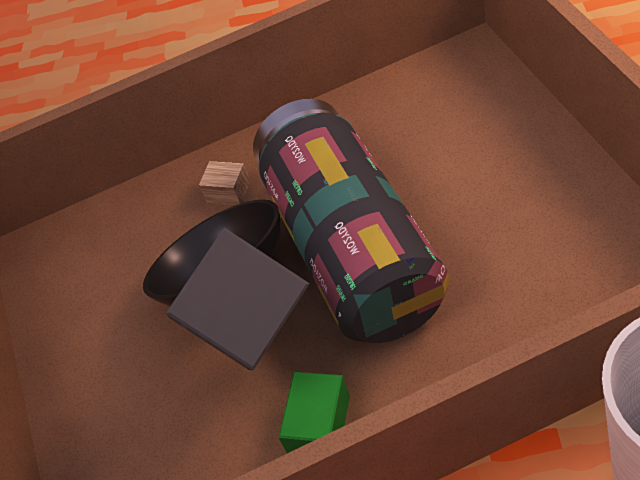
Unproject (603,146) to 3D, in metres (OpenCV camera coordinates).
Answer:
(0.175, -0.058, 0.548)

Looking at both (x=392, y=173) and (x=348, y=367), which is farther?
(x=392, y=173)

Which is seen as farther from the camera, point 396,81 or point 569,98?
point 396,81

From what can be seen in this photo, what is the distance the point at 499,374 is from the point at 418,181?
198 millimetres

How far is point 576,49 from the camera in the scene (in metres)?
0.526

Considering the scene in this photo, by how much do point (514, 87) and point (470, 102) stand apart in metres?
0.031

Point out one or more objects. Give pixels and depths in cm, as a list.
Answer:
- block (237,299): 42.7 cm

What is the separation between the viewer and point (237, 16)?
0.710 metres

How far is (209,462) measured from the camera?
47.2cm

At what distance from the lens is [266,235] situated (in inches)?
19.38

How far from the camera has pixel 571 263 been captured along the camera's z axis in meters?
0.503

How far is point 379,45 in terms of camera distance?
24.36 inches

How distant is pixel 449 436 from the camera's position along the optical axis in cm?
41.4

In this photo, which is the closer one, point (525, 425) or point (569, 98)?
point (525, 425)

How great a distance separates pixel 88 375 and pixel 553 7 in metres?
0.351

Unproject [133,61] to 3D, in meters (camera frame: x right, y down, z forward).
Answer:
(-0.147, -0.141, 0.702)

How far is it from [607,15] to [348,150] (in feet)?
0.803

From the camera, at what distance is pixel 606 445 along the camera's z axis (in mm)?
438
